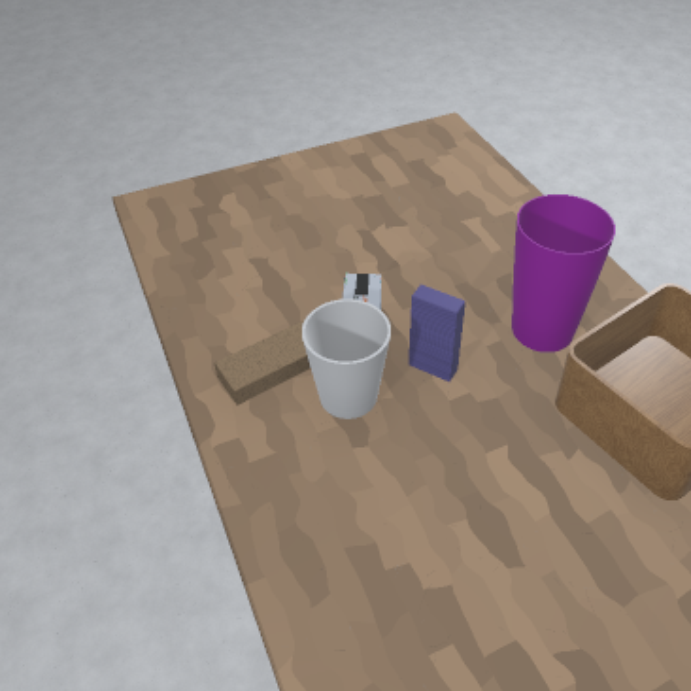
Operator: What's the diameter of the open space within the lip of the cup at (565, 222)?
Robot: 3.5 in
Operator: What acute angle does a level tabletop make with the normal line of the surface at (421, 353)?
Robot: 0°
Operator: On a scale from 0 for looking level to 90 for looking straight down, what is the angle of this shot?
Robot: 47°
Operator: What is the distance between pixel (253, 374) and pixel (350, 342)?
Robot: 3.9 in
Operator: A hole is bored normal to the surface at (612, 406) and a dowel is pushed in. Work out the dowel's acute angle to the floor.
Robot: 1°
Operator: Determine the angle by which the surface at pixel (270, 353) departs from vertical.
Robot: 90°
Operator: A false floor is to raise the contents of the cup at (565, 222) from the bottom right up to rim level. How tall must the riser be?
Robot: 5.7 in
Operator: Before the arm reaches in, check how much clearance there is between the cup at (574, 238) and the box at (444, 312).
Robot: 2.7 in
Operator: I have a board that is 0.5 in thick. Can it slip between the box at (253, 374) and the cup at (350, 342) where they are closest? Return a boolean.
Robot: true
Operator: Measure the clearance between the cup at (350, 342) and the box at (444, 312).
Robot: 1.3 in
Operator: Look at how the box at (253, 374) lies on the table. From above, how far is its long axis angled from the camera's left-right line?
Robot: 33°
